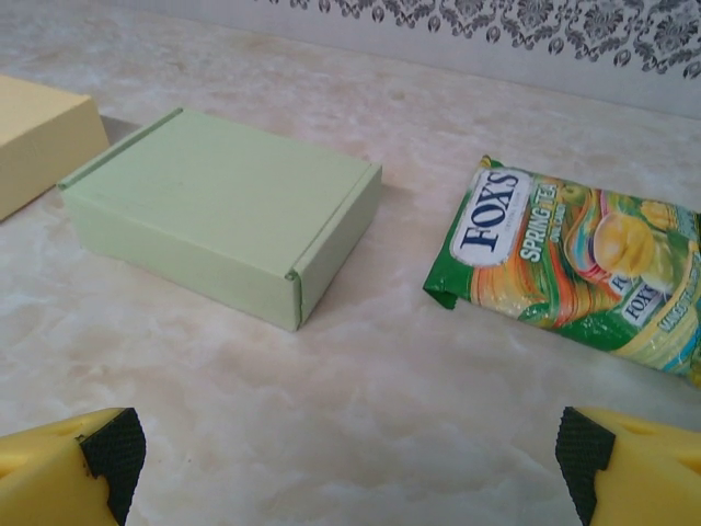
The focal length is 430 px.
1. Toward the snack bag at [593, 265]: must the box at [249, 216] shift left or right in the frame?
Right
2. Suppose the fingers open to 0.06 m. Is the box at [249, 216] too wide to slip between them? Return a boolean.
True
